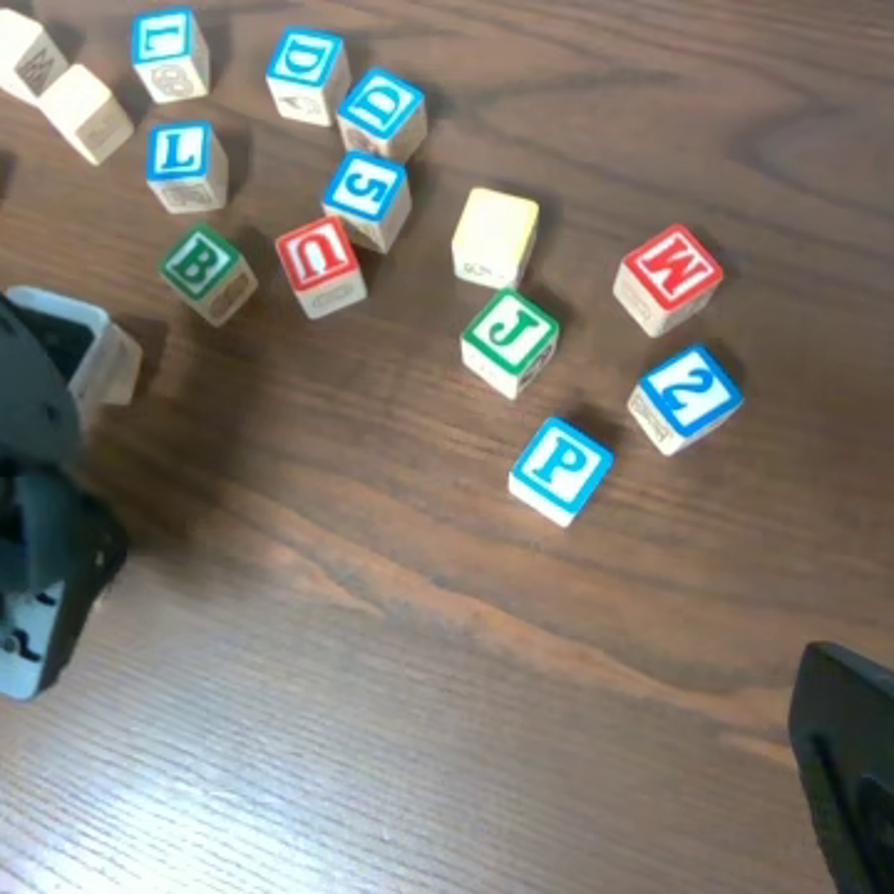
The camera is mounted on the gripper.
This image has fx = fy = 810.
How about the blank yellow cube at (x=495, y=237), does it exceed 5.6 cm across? No
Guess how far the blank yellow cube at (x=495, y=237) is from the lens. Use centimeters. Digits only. 34.5
